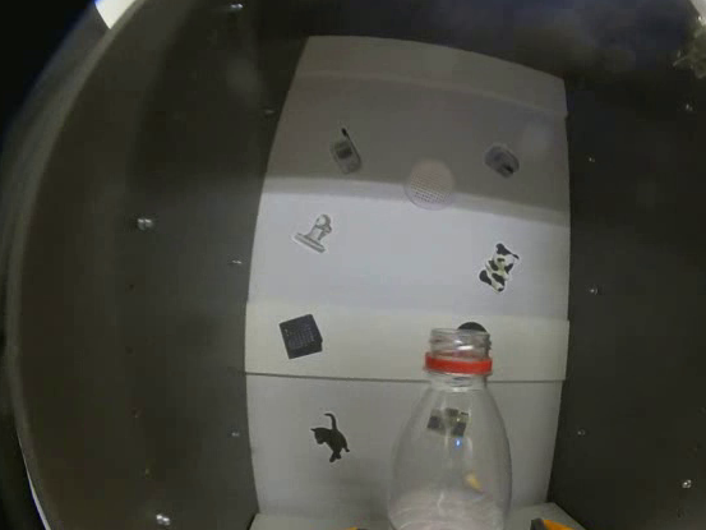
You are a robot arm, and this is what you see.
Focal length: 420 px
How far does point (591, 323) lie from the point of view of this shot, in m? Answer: 0.334 m
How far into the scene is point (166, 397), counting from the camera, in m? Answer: 0.211 m
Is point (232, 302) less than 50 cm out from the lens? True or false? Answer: true
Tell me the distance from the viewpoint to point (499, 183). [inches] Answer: 16.0 in
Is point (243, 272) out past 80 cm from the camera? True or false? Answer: false
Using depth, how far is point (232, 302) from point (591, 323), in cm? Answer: 32.9 cm
